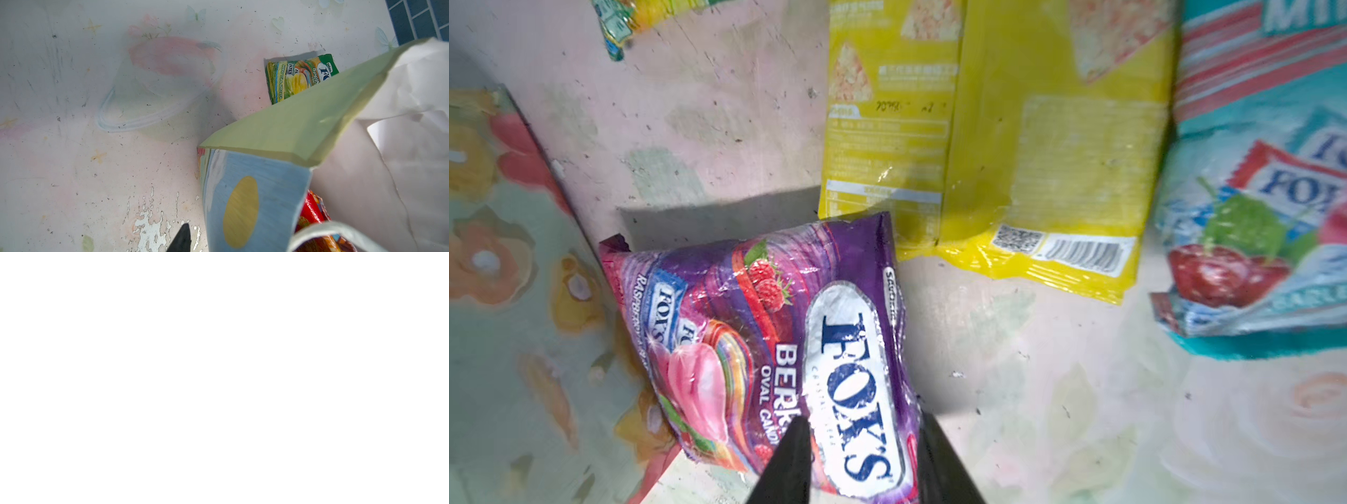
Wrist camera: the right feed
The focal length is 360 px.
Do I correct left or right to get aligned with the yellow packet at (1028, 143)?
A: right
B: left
A
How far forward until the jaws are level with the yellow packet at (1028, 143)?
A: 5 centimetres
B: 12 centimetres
A
